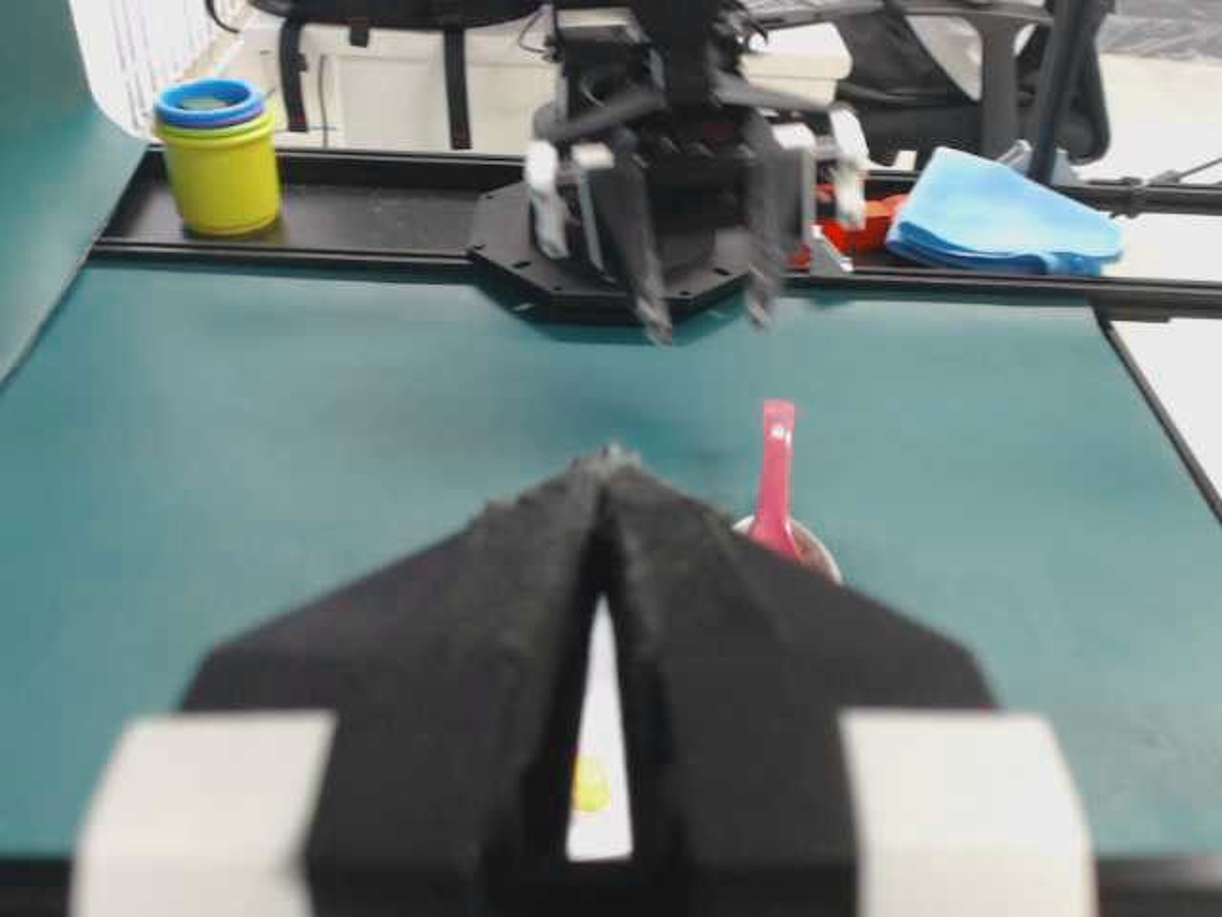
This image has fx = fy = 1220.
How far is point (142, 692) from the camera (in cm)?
50.4
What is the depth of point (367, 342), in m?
0.738
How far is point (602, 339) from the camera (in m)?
0.752
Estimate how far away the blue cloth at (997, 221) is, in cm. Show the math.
Actual size ≈ 15.4 cm
Endpoints: (906, 199), (1121, 252)
Apparent size = √((1121 − 906)² + (252 − 199)²) = 221 px
Depth = focal length × actual size / apparent size = 1220 × 15.4 / 221 = 85.0 cm
